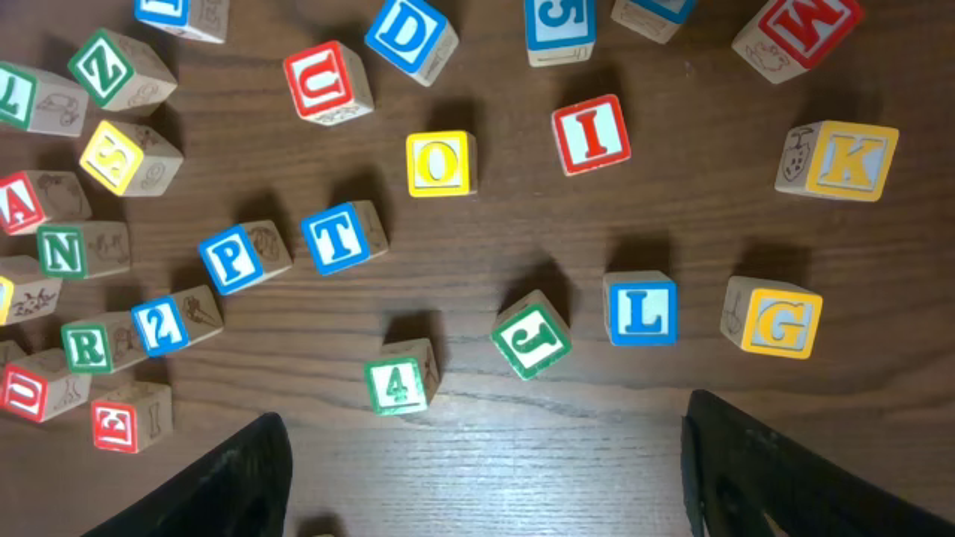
- Which of the red-faced cube at pixel (588, 126) or the yellow cube at pixel (442, 173) would a right-to-left scan of the image pass over second?
(A) the yellow cube (B) the red-faced cube
- A
- In a left-right flipped copy of this picture, which side would the yellow cube at pixel (442, 173) be on relative to the red-faced cube at pixel (588, 126), right or left?
(A) left (B) right
- B
